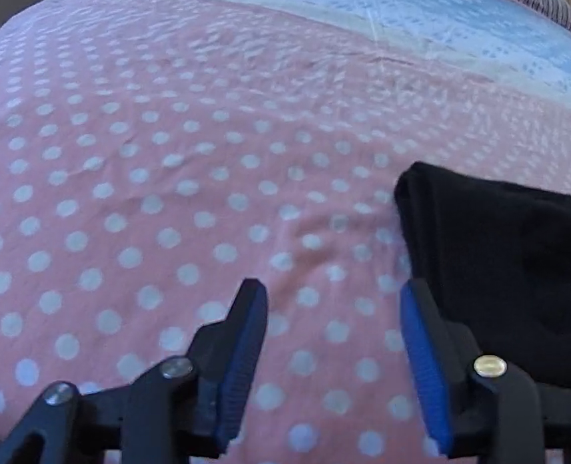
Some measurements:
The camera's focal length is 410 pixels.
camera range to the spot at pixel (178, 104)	23 cm
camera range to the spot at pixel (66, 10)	31 cm
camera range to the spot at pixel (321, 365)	15 cm
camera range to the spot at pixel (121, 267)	16 cm
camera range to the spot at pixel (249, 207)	19 cm
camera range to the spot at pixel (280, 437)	13 cm
